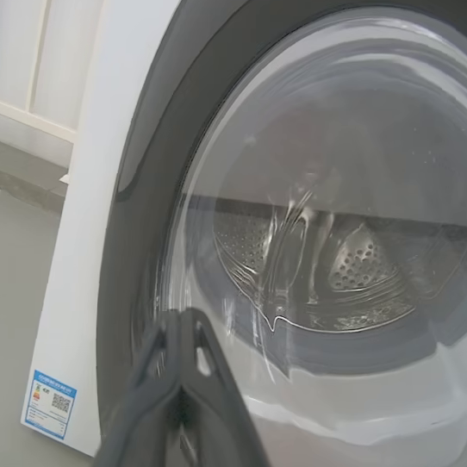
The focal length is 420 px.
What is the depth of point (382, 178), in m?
0.432
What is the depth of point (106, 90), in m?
0.421
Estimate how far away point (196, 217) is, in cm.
45.3
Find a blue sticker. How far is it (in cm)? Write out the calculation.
Location: (51, 401)
Opposite edges: (28, 399), (72, 412)
Size in the image = √((72 - 28)² + (412 - 399)²) = 46 px
True size ≈ 6.9 cm
Depth = focal length · true size / size in the image = 420 · 6.9 / 46 = 63.0 cm
